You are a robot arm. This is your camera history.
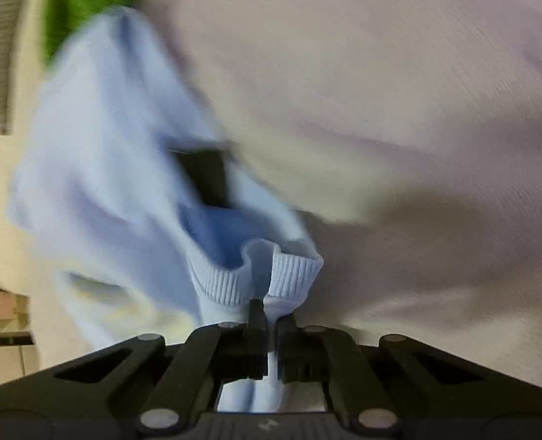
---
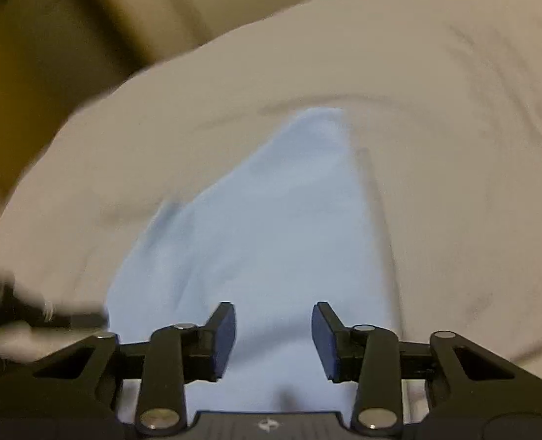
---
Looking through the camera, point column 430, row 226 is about 22.1 centimetres away.
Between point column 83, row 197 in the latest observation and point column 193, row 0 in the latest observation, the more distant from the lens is point column 193, row 0 in the latest observation.
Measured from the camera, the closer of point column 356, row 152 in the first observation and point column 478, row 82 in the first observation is point column 478, row 82 in the first observation.
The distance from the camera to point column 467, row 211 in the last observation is 21.5 centimetres.
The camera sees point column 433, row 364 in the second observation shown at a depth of 8.1 centimetres.
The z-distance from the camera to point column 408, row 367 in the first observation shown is 7.1 centimetres.
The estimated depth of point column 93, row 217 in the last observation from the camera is 42.2 centimetres.
